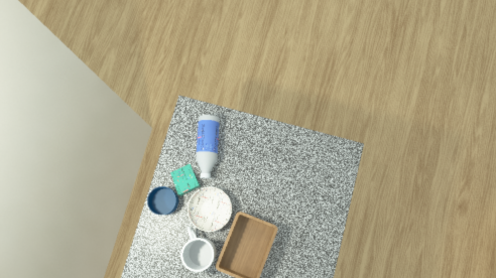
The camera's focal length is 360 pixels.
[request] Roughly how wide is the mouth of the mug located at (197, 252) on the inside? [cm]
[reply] 8.2
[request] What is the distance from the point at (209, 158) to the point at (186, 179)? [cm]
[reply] 10.2
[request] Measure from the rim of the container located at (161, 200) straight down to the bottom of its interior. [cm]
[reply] 4.6
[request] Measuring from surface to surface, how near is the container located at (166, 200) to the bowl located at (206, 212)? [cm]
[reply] 3.5
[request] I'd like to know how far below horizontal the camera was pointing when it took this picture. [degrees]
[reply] 76
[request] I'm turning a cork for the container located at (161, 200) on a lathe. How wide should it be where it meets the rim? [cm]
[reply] 8.2
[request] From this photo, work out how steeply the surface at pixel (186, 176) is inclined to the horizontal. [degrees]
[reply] 25
